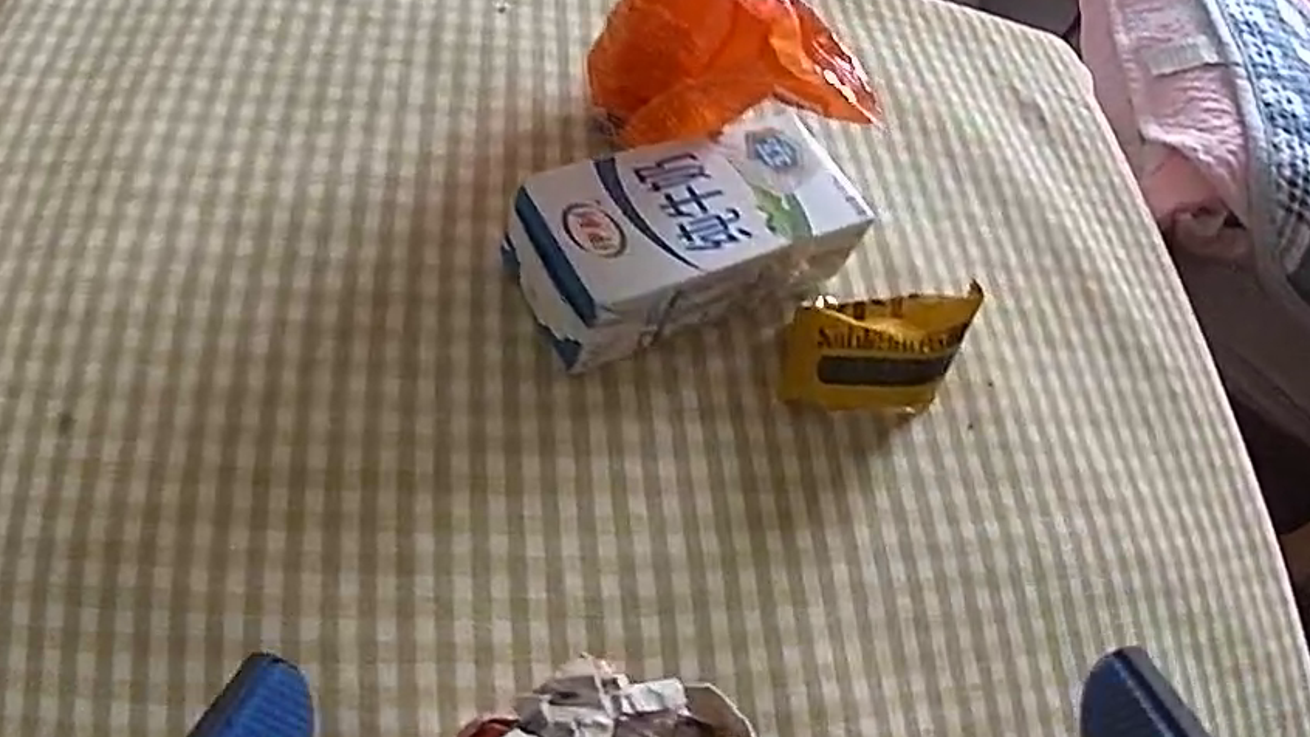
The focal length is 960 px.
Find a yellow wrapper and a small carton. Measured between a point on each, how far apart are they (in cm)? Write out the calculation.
Yellow wrapper: at (847, 352), depth ≈ 29.7 cm
Small carton: at (632, 246), depth ≈ 27.2 cm
Offset across the image ≈ 7.2 cm
Depth offset = 29.7 − 27.2 = 2.5 cm
Total distance = √(offset across the image² + depth offset²) = √(7.2² + 2.5²) = 7.6 cm
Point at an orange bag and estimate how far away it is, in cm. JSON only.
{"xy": [702, 37], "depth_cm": 29.1}
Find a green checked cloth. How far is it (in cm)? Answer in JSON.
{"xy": [203, 380], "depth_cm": 24.8}
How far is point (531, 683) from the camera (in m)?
0.239
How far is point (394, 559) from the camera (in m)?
0.243
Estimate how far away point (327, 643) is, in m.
0.225
